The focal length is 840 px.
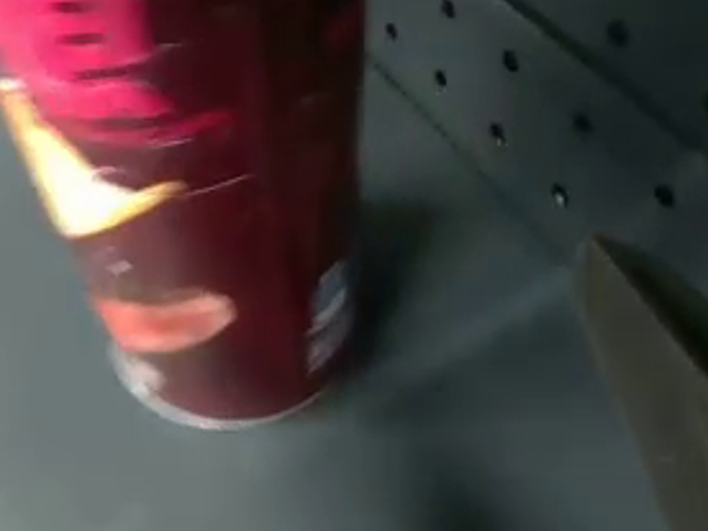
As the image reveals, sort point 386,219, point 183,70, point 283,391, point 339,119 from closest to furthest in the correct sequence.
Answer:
point 183,70 < point 339,119 < point 283,391 < point 386,219

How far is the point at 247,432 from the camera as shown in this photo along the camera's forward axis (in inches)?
8.77

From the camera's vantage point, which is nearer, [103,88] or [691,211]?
[103,88]

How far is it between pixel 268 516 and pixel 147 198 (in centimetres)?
10.3

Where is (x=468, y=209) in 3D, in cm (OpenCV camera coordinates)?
(3.3, -1.7, 26.1)

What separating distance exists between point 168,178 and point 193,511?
0.350 feet

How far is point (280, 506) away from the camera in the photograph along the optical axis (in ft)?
0.698

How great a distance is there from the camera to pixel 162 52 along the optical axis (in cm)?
11.8

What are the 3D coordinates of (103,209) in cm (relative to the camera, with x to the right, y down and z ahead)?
(-4.5, -1.0, 14.6)

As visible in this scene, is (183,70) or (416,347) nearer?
(183,70)

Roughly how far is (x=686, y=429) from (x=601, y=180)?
134mm

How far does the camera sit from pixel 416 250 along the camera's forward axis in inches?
10.01

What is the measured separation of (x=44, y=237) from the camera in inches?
10.27

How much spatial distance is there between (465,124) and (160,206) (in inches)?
5.62

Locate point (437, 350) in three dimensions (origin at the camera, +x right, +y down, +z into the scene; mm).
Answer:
(22, 23, 237)

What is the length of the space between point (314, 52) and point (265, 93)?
0.033ft

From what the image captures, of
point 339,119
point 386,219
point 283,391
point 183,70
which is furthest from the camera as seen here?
point 386,219

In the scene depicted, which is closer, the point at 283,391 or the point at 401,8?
the point at 283,391

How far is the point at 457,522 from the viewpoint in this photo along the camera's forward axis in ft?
0.697

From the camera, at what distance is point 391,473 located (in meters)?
0.218

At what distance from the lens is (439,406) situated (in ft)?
0.749

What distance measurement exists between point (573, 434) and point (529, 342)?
0.027 m

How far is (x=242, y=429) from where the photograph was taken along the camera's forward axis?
0.732 ft
